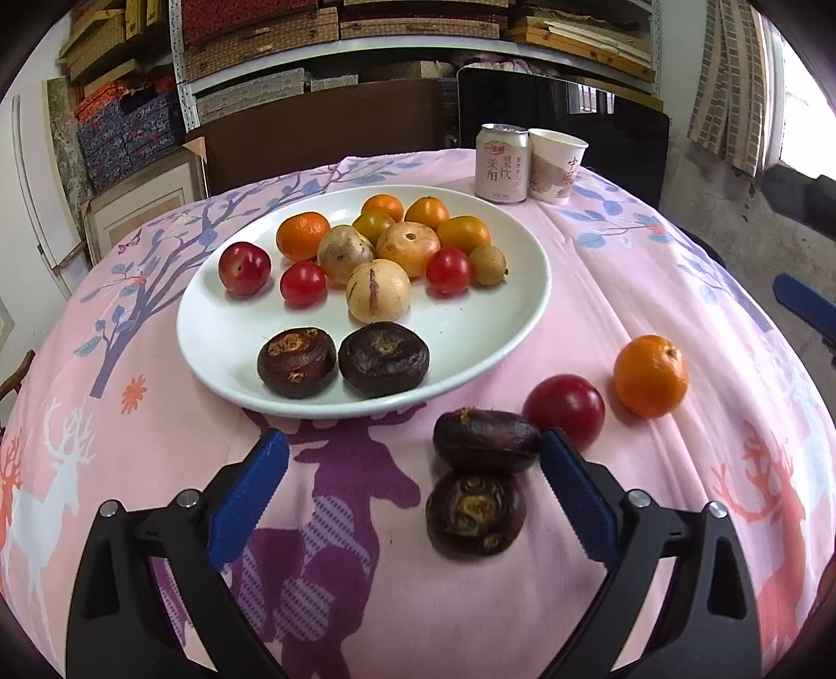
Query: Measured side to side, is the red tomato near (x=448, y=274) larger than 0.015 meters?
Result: Yes
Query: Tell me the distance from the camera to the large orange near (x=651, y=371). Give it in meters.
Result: The camera's distance to the large orange near (x=651, y=371) comes out to 0.13 meters.
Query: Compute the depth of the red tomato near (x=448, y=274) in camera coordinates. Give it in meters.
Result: Measured from the camera, the red tomato near (x=448, y=274) is 0.20 meters away.
